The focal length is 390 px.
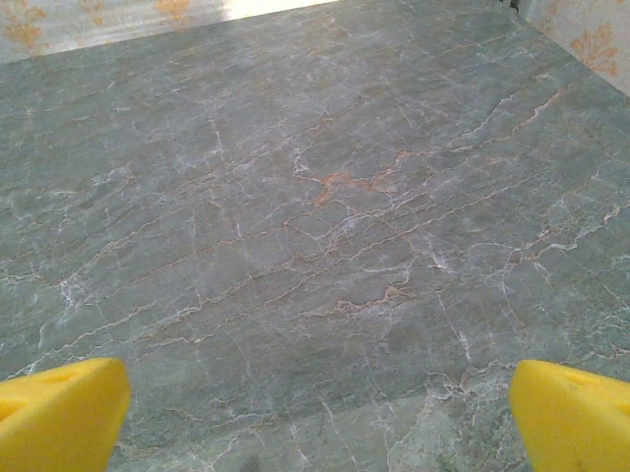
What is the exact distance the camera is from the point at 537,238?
189mm

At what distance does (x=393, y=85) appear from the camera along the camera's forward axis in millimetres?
287

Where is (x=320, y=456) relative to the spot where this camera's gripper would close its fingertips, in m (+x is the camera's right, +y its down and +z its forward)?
(0.000, 0.046, 0.045)

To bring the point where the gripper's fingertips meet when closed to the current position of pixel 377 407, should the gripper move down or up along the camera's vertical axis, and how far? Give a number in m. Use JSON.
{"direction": "down", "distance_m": 0.032}

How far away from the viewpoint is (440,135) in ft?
0.804

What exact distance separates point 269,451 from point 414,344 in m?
0.071

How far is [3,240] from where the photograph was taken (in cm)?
22.3

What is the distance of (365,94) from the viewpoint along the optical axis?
281mm

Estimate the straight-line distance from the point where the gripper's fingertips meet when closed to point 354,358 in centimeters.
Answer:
7.0

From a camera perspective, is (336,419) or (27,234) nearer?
(336,419)

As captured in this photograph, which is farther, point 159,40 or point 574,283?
point 159,40

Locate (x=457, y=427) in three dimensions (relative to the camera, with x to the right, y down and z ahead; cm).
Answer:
(5.1, 7.2, 14.0)

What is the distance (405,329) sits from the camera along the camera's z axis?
166mm

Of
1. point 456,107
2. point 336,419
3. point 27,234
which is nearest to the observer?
point 336,419

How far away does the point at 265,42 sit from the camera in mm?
350

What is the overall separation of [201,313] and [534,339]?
0.479 ft

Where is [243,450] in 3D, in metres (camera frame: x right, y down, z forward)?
(-0.028, 0.081, 0.142)

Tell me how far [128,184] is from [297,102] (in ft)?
0.427

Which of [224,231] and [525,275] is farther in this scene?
[224,231]

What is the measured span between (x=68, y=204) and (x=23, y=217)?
0.027m

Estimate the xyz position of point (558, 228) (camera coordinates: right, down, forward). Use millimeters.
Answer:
(120, -2, 191)

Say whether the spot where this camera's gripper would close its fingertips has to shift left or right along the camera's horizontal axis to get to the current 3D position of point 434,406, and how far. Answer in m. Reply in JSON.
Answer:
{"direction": "right", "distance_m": 0.044}

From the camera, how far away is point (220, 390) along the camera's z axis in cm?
15.7

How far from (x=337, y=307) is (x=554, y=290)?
0.098 m

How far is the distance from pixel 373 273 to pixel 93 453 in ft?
0.429

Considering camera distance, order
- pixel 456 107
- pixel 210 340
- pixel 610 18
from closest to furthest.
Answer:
pixel 210 340
pixel 456 107
pixel 610 18

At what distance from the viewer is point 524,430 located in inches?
3.53
